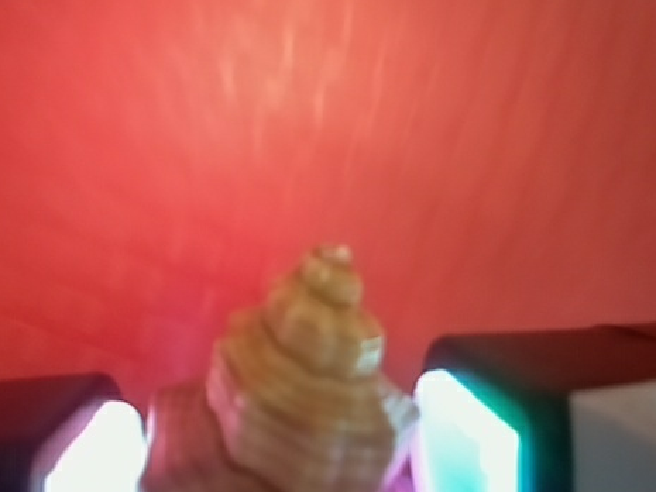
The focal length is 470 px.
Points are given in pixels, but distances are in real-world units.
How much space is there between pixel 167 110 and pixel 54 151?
0.025m

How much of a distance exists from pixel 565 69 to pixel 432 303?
2.47 inches

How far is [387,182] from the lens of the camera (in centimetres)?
10.3

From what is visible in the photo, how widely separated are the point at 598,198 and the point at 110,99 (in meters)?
0.113

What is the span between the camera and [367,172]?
102 millimetres

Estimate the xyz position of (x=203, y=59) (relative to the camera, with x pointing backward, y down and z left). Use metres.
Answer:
(-0.094, -0.039, 0.026)

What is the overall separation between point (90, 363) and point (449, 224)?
0.273 feet

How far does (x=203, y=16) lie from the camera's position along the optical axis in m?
0.094

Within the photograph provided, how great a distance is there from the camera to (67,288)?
9.3cm

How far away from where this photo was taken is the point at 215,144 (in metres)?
0.096

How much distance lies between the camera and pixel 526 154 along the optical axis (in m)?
0.109

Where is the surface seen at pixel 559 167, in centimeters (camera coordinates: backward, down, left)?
(-11.1, -1.8, -5.4)

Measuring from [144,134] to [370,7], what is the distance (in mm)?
56

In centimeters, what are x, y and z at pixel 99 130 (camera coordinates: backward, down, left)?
(-9.2, -2.4, 4.8)

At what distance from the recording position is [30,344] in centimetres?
9.2

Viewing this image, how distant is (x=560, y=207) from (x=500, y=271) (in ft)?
0.069

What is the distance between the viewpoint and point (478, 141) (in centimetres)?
10.7

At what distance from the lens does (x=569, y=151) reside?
111 millimetres
